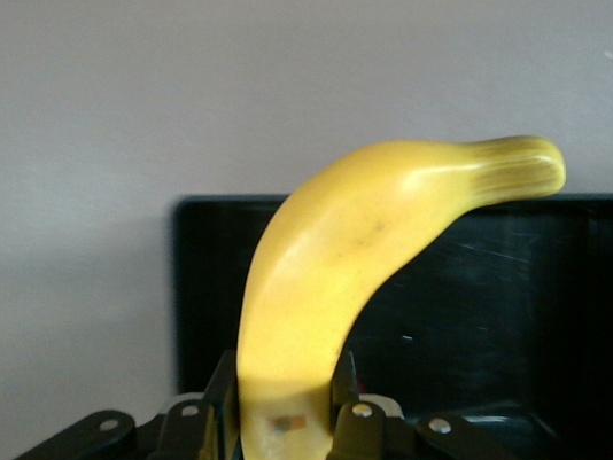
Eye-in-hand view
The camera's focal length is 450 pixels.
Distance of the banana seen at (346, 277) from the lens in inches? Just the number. 5.1
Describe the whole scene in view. A yellow banana, which looks like a smooth plastic one, is held upright between the black jaws of a gripper. Behind it is a shiny black tray or box on a plain grey surface.
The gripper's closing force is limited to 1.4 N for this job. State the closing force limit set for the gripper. The closing force limit is 1.4 N.
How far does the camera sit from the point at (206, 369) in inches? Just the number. 12.8
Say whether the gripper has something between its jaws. Yes, there is something between the gripper's jaws.
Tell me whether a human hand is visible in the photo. No, none is visible.
